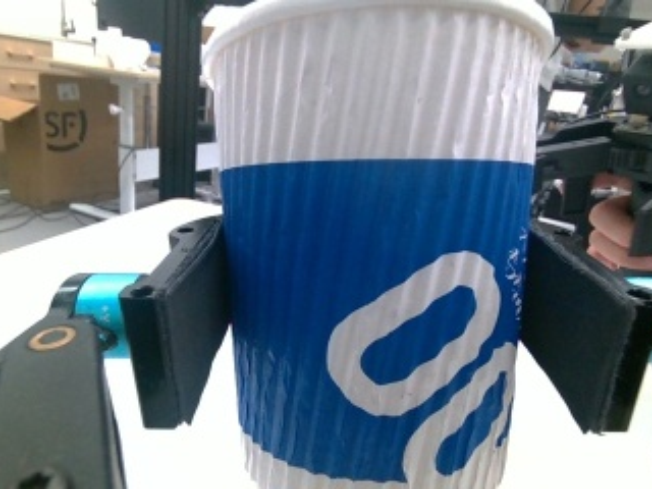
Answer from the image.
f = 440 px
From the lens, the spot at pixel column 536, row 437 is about 26 cm away.
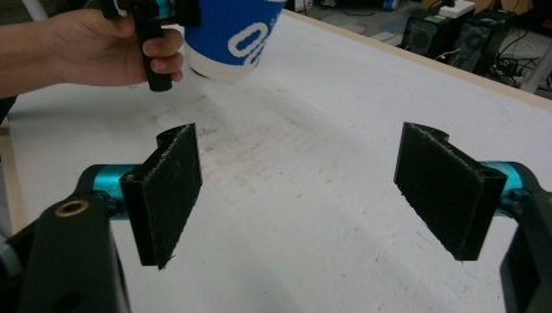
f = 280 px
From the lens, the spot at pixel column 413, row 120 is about 32 cm away.
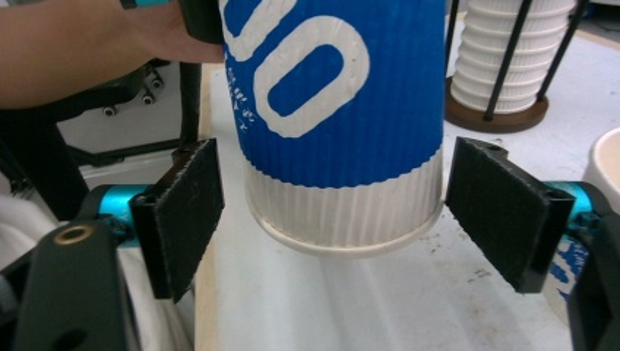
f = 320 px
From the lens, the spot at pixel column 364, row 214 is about 10 cm away.
